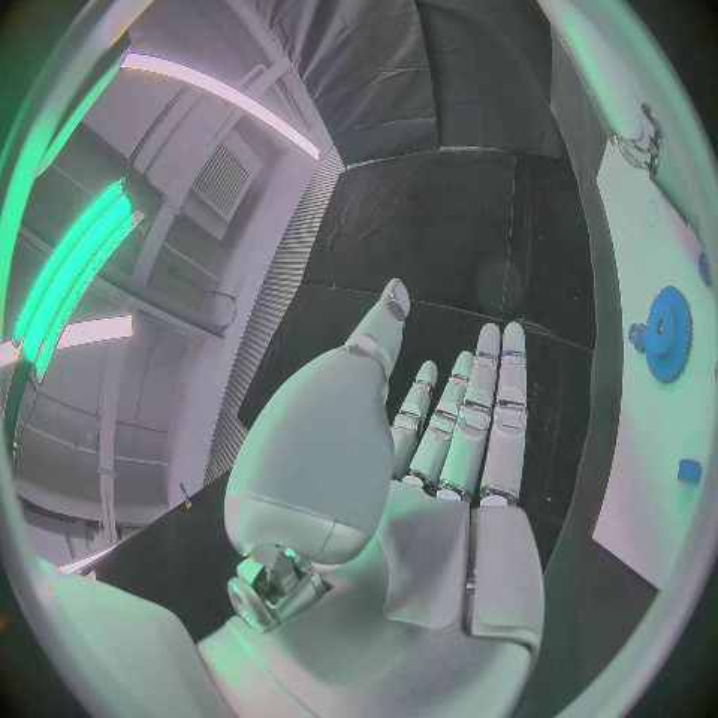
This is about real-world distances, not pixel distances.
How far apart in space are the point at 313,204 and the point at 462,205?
3.531ft

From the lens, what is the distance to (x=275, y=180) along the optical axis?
161.9 centimetres

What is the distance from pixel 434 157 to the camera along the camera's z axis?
89.0 centimetres

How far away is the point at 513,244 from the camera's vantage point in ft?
2.024

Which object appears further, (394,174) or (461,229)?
(394,174)

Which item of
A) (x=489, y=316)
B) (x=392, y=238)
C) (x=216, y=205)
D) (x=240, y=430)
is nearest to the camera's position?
(x=489, y=316)

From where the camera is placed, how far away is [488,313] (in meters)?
0.627

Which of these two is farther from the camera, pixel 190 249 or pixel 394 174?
pixel 190 249

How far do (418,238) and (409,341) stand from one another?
396 millimetres

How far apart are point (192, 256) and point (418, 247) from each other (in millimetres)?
1940

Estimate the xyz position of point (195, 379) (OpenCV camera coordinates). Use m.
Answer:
(-1.475, 0.119, 1.433)

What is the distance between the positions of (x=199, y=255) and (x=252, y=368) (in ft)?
3.880

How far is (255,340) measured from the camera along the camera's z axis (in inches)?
50.45

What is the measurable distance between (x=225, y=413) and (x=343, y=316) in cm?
111.7

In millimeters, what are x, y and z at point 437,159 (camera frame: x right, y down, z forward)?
(430, -923, 880)

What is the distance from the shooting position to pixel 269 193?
160.0 cm

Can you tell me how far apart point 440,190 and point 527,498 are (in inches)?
42.91

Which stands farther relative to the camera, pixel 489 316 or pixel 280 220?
pixel 280 220

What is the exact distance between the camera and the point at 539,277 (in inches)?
21.70

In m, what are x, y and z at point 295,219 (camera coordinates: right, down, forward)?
(-0.525, -0.910, 1.403)

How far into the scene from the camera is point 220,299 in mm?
1527

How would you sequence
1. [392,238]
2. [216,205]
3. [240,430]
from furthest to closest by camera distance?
1. [216,205]
2. [240,430]
3. [392,238]

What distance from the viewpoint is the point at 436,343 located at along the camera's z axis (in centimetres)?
69.1
